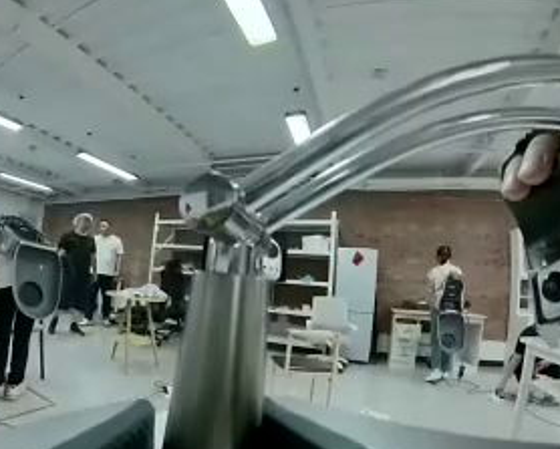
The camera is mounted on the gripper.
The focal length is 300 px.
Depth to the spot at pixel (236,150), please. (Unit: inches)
179.6

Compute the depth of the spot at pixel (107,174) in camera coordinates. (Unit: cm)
457.8

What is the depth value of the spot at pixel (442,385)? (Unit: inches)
120.5

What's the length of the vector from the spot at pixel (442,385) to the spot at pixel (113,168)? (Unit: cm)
520.9

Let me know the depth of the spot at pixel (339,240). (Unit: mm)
4821

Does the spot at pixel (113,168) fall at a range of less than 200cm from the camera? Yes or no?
no

